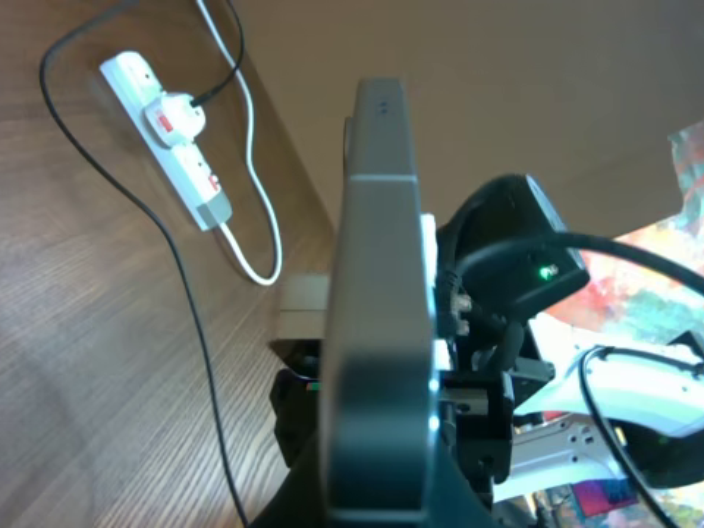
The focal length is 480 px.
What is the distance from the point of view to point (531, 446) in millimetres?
459

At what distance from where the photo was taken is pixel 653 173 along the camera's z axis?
83.4 cm

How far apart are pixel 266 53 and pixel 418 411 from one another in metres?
0.940

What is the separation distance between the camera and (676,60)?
75.7cm

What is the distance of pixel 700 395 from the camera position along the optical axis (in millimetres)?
338

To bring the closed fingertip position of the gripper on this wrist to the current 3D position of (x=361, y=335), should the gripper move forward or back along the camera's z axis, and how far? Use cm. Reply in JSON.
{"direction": "back", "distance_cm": 3.7}

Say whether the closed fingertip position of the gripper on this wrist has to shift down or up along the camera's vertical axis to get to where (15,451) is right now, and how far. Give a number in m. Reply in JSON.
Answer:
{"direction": "down", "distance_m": 0.083}

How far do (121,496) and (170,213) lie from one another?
0.283 meters

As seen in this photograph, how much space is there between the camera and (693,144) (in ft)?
6.754

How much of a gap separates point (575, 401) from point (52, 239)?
1.350ft

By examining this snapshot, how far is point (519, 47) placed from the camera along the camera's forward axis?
0.794 m

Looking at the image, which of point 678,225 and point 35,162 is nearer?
point 35,162

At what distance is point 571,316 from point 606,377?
233.2 centimetres

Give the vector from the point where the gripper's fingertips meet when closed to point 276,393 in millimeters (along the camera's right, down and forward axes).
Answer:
(-35, 20, 103)

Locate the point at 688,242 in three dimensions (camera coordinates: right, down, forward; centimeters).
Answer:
(161.9, -10.2, 219.4)

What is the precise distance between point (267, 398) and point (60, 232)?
28.8 centimetres

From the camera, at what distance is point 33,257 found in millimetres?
360

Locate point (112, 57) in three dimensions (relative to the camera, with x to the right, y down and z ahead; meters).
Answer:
(-0.259, -0.224, 0.525)

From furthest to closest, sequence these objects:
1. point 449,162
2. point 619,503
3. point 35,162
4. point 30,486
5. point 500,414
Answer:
1. point 619,503
2. point 449,162
3. point 35,162
4. point 30,486
5. point 500,414

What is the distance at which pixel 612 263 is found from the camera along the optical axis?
2297 millimetres

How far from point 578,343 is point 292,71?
0.749 metres

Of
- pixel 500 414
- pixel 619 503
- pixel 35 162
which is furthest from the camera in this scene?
pixel 619 503

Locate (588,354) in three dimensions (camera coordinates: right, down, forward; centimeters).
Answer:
(16.4, 6.2, 32.0)

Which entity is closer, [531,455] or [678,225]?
[531,455]

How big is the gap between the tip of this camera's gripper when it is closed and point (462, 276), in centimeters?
15.1

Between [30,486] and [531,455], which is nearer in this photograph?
[30,486]

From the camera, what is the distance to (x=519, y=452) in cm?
46.3
